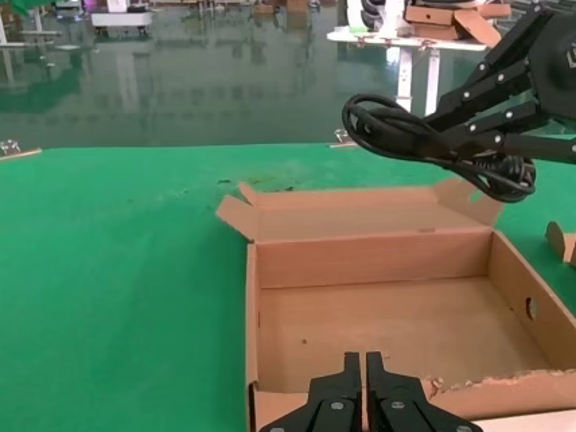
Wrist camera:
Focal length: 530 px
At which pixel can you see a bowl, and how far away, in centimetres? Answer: I can't answer that: there isn't a bowl in the photo.
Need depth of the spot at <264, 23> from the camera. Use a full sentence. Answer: From the look of it, the spot at <264, 23> is 573.4 cm from the camera.
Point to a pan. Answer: This photo doesn't show any pan.
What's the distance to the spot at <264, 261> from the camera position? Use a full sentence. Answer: The spot at <264, 261> has a depth from the camera of 52.5 cm.
